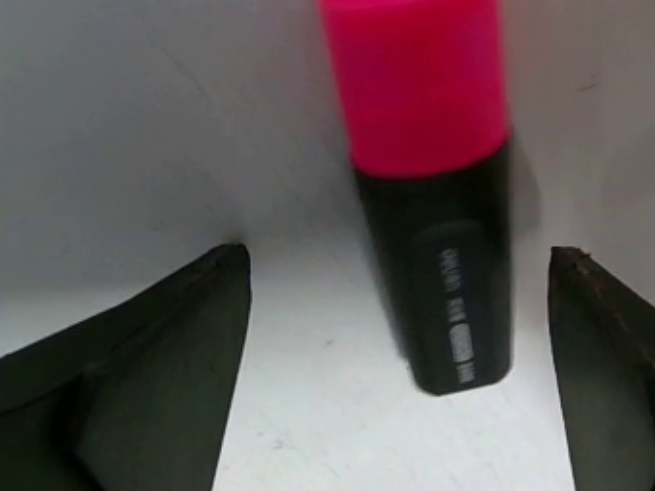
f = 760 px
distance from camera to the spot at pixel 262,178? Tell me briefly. 14.0 cm.
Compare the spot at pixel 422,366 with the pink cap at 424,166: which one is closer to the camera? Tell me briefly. I'd say the pink cap at 424,166.
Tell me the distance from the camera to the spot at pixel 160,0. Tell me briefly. About 11.4 cm from the camera.
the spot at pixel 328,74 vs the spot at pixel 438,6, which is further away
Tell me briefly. The spot at pixel 328,74 lies farther out.
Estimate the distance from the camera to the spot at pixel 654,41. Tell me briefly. Depth: 12.5 cm.
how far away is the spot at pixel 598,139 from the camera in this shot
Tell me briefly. Its depth is about 14.0 cm.
